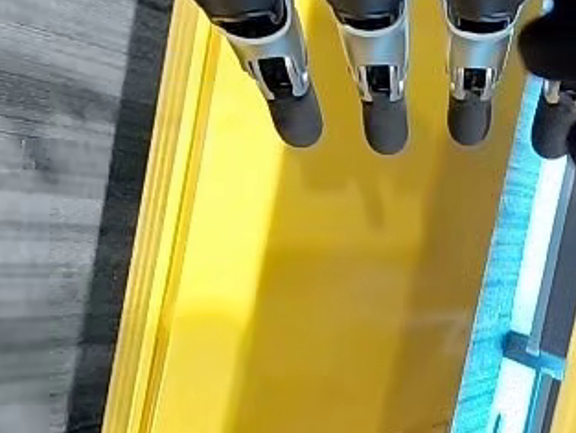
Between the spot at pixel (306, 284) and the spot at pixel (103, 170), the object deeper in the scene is the spot at pixel (103, 170).
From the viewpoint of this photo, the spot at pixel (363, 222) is 54.3 cm away.
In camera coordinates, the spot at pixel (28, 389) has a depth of 58.7 cm.
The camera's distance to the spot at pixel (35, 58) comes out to 55.9 cm.
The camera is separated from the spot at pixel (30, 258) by 57.4 cm.
